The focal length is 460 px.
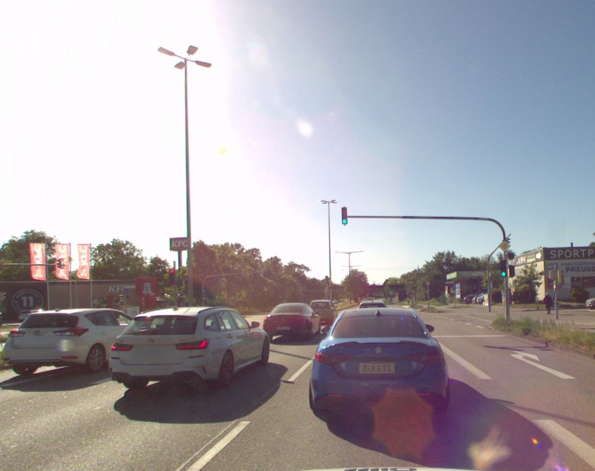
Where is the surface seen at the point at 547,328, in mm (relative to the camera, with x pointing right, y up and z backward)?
(9312, -3362, -15341)

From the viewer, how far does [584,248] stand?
156ft

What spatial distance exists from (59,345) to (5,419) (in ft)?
13.1

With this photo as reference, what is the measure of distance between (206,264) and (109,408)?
65.7 meters

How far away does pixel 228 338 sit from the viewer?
338 inches

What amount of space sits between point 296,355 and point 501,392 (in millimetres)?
6848

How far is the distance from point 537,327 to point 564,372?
8257 mm

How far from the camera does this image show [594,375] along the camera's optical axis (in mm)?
7890

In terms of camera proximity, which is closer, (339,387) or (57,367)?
(339,387)

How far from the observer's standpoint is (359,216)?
22.6 m

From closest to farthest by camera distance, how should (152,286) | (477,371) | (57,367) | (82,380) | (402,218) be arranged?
(477,371), (82,380), (57,367), (402,218), (152,286)

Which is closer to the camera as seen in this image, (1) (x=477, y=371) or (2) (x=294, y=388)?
(2) (x=294, y=388)

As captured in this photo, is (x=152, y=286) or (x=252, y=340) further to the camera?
(x=152, y=286)

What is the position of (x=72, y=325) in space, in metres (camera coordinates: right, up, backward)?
(-4.71, -1.97, -10.63)

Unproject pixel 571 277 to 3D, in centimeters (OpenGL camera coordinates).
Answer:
(3165, -453, -4773)

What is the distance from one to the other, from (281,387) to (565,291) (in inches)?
1992

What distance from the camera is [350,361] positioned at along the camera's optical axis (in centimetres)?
525

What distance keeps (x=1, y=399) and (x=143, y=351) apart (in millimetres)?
2592

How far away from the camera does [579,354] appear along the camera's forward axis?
1084 cm

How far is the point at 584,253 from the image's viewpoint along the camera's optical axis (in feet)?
157

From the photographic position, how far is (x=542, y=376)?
7981mm

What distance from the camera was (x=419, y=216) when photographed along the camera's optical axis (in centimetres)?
2217

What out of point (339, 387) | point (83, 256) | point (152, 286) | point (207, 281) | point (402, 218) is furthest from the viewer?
point (152, 286)
